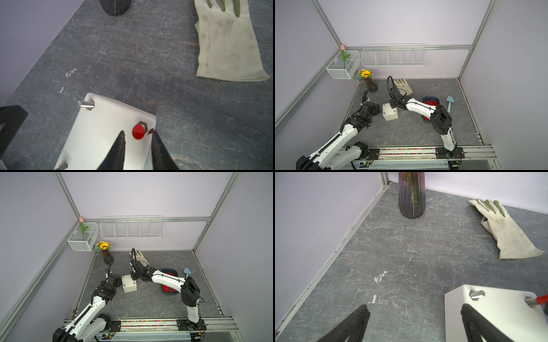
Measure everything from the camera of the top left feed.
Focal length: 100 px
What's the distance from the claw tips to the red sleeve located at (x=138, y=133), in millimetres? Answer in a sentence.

From the end effector fingertips to the red sleeve located at (x=138, y=133) it is 3 millimetres.

